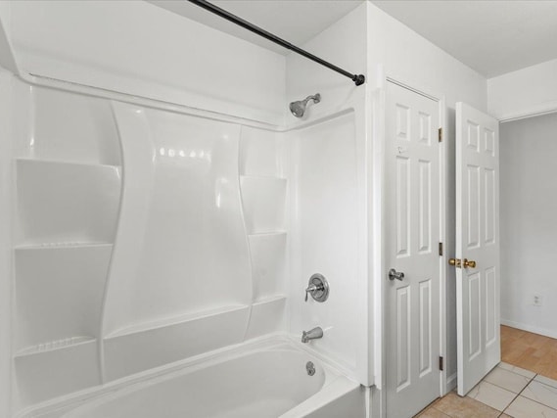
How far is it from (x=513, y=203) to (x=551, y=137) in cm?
76

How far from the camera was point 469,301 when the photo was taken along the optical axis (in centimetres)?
207

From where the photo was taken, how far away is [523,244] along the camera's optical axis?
3.25 m

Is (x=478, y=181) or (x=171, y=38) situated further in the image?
(x=478, y=181)

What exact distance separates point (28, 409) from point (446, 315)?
2428mm

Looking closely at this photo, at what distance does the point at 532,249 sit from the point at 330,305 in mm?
2773

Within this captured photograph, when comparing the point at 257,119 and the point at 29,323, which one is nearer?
the point at 29,323

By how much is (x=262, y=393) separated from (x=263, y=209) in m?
1.19

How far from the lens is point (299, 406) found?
1.47 meters

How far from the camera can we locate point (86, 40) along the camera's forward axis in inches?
59.9

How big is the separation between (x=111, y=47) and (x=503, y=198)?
13.2 ft

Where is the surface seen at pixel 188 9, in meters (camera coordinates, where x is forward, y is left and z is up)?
(1.74, 0.51, 1.14)

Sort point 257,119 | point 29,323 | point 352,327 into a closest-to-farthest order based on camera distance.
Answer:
point 29,323 → point 352,327 → point 257,119

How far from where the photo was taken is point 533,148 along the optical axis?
3174 mm

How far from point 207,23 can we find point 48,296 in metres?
1.71

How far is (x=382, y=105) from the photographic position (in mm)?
1628

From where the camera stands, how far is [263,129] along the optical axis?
212 centimetres

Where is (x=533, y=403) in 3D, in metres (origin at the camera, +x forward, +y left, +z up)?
(1.94, -1.70, -1.30)

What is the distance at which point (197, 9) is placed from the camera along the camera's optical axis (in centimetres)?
173

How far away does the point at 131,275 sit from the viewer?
1.59 m

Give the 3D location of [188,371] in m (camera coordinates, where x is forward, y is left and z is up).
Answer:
(1.72, 0.51, -0.92)

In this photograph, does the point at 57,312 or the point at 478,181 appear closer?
the point at 57,312

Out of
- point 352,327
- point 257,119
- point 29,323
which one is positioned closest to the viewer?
point 29,323
